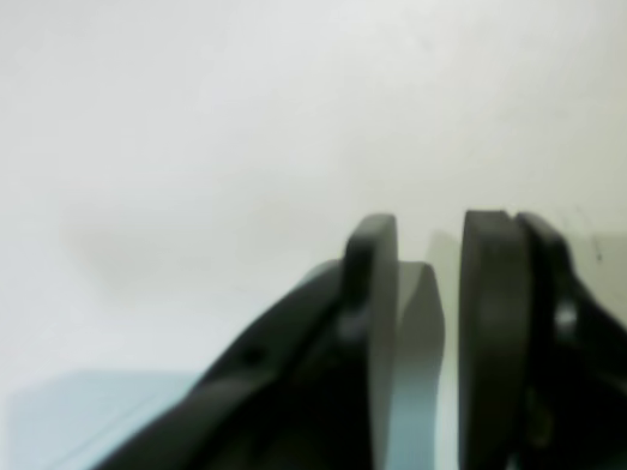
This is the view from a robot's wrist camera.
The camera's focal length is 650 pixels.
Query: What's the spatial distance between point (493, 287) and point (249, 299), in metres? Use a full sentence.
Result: The real-world distance between point (493, 287) and point (249, 299) is approximately 0.061 metres.
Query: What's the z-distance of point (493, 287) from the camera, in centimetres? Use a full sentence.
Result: Point (493, 287) lies at roughly 8.5 centimetres from the camera.
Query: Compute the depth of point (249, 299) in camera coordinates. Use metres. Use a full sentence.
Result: Looking through the camera, point (249, 299) is about 0.133 metres away.
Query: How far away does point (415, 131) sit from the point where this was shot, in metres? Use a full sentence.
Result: Looking through the camera, point (415, 131) is about 0.132 metres away.
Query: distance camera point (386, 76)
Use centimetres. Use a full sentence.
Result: The range from the camera to point (386, 76) is 13.2 centimetres.
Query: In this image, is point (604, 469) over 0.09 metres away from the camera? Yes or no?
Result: No
